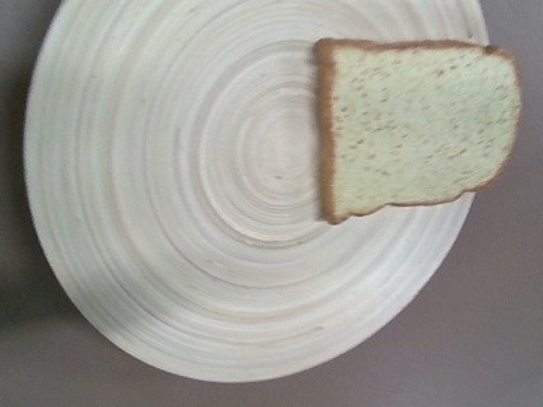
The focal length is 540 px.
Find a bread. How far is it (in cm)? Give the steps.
Pixel: (419, 116)
Edges: (416, 42), (423, 204)
Apparent size = sqrt((423 - 416)^2 + (204 - 42)^2) = 162 px
Real size: about 10.9 cm
Depth = focal length * real size / apparent size = 540 * 10.9 / 162 = 36.3 cm
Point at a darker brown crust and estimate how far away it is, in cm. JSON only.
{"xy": [325, 46], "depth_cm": 31.7}
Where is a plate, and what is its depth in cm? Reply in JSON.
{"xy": [172, 168], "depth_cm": 29.7}
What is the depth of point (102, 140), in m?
0.263
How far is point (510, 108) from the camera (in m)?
0.377
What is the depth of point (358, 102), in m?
0.333
